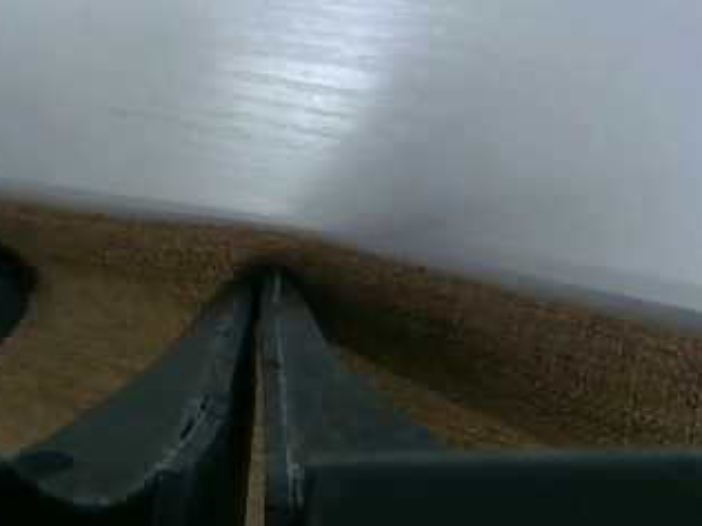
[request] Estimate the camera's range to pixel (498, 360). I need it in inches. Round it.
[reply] approx. 5 in
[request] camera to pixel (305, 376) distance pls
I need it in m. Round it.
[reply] approx. 0.10 m
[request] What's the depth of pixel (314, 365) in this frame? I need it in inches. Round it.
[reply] approx. 4 in
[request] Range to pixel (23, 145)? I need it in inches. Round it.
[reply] approx. 6 in
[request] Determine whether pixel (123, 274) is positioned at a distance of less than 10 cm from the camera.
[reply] no
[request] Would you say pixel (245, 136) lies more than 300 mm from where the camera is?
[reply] no
